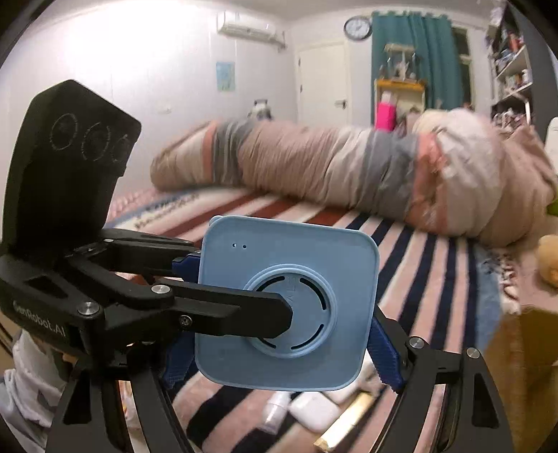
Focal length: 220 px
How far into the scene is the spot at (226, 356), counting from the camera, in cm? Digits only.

8.7

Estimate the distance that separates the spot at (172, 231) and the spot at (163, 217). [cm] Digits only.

12.8

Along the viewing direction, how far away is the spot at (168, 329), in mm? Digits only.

63

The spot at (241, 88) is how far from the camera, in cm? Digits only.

236.9

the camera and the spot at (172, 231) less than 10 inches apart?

no

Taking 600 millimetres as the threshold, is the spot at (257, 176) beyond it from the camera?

yes

